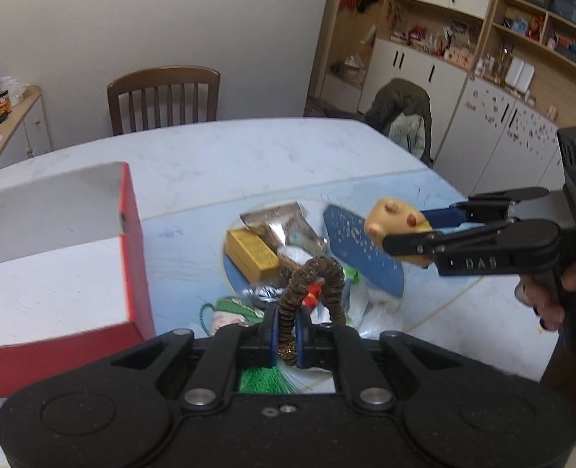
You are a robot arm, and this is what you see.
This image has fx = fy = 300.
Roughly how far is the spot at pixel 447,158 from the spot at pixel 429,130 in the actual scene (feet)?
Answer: 2.5 feet
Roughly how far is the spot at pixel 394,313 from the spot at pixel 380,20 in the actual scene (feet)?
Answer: 9.0 feet
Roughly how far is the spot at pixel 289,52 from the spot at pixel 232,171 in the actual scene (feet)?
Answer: 3.4 feet
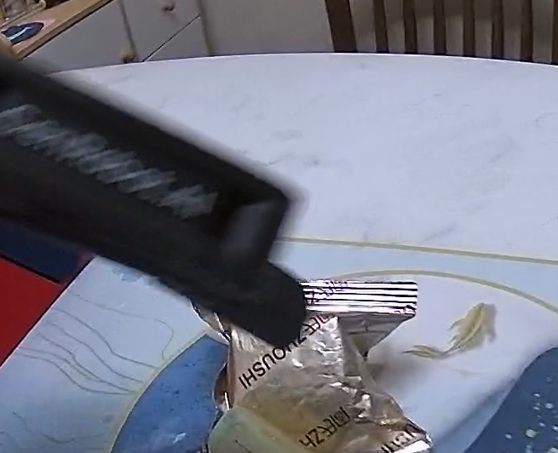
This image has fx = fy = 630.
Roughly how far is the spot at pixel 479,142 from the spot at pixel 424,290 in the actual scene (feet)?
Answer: 0.5 feet
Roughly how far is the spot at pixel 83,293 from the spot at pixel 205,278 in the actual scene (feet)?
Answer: 0.8 feet
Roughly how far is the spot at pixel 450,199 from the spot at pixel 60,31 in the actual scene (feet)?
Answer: 2.2 feet
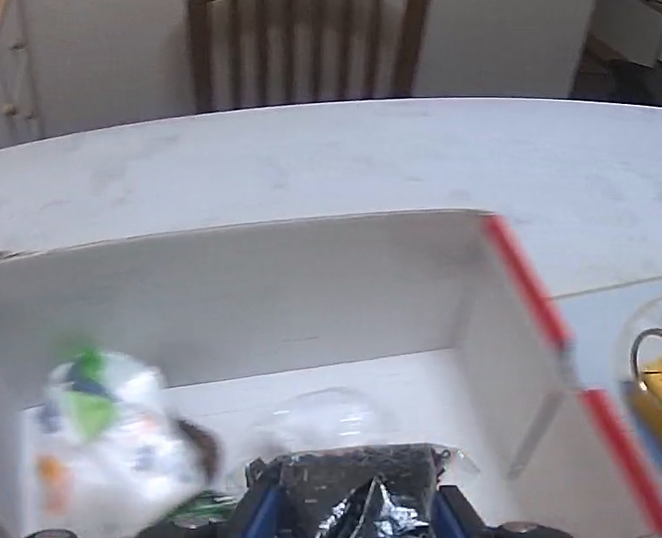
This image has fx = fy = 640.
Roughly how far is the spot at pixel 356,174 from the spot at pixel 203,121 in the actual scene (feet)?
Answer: 0.5 feet
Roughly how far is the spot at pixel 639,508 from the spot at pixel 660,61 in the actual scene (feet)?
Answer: 9.3 feet
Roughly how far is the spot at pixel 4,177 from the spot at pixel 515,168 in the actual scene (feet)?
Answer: 1.5 feet
